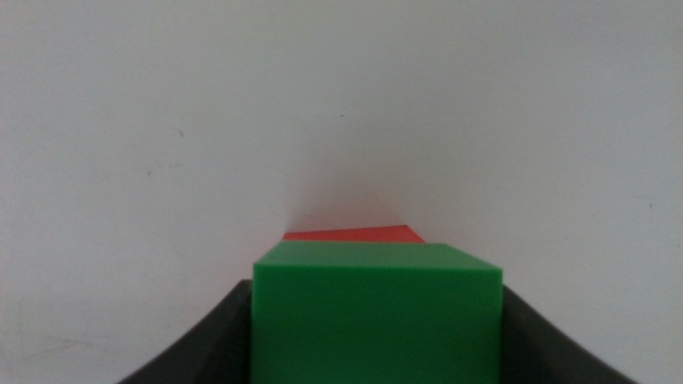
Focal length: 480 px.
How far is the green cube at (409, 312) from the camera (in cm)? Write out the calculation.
Actual size ≈ 5.3 cm
Opposite edges: (252, 312), (501, 312)
Apparent size = 501 − 252 = 249 px
Distance = focal length × actual size ÷ apparent size = 480 × 5.3 ÷ 249 = 10.2 cm
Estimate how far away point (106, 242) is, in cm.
19.0
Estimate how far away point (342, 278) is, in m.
0.105
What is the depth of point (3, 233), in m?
0.189
